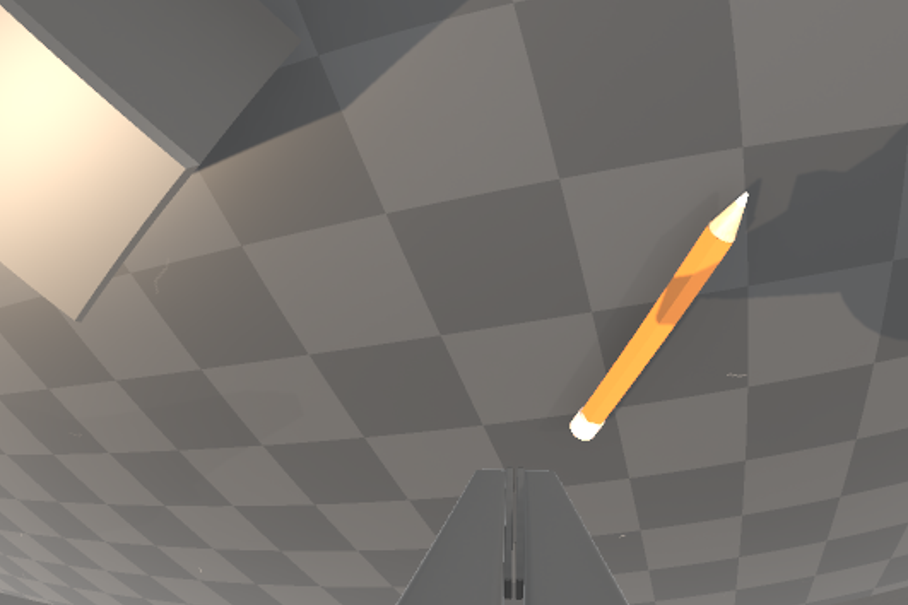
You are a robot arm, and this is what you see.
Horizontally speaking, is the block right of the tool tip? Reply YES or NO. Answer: NO.
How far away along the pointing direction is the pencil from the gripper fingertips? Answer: ~3.8 centimetres.
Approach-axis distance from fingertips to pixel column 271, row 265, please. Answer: ~4.7 centimetres.
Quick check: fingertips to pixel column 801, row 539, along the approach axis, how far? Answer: ~4.2 centimetres.
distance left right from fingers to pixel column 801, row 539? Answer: 11.8 centimetres right.
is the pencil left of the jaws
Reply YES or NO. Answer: NO.
